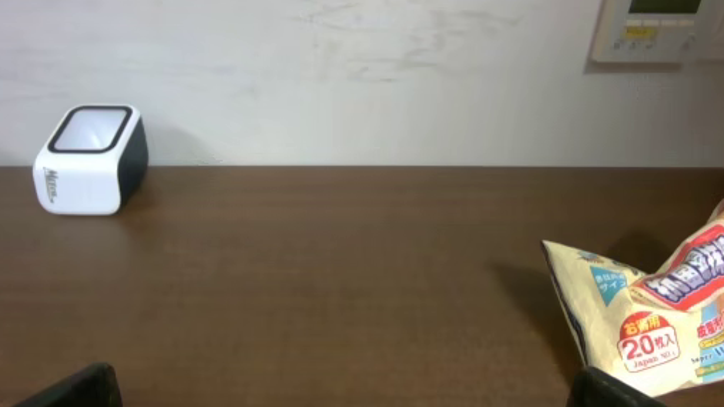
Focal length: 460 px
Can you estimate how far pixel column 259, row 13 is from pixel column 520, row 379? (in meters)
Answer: 0.48 meters
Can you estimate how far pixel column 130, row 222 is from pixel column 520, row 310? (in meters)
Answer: 0.40 meters
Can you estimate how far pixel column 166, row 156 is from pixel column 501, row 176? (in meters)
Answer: 0.45 meters
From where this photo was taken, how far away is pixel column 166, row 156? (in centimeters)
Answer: 62 centimeters
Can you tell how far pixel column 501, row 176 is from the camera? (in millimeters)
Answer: 621 millimeters
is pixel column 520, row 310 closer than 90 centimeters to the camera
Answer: yes
